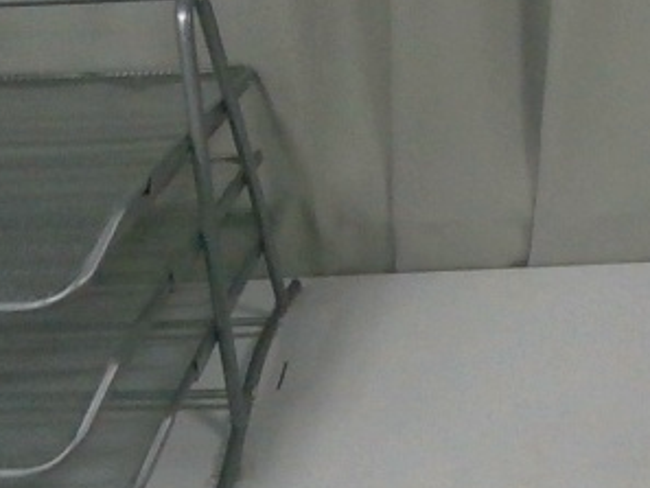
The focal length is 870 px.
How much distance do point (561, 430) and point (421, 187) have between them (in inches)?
10.64

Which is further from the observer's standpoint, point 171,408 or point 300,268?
point 300,268

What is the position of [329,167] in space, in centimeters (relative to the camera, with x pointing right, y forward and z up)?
(0.6, 76.3, 6.4)

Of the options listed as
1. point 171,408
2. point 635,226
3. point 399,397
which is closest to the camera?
point 171,408

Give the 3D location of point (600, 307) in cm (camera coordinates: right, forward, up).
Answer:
(23.2, 71.3, -5.2)

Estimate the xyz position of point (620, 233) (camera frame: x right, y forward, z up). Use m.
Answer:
(0.265, 0.763, 0.011)

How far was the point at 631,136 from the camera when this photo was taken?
71.8 centimetres

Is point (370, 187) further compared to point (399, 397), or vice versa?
point (370, 187)

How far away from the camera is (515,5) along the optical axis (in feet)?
2.253

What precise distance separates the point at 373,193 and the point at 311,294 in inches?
4.07

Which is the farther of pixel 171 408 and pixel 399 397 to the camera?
pixel 399 397

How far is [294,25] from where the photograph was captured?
2.312ft

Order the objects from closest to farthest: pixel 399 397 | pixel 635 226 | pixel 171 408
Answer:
pixel 171 408, pixel 399 397, pixel 635 226

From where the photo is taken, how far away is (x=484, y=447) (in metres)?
0.557

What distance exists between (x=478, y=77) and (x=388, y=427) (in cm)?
29.8

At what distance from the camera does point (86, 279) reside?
0.437 metres

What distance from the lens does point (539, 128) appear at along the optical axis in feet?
2.388

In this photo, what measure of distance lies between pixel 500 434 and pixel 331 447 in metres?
0.113

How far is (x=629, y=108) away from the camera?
70.7 centimetres

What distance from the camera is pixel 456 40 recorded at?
699mm

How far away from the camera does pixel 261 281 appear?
802 mm

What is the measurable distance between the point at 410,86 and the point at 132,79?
21.4 cm

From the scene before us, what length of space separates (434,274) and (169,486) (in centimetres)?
34.0
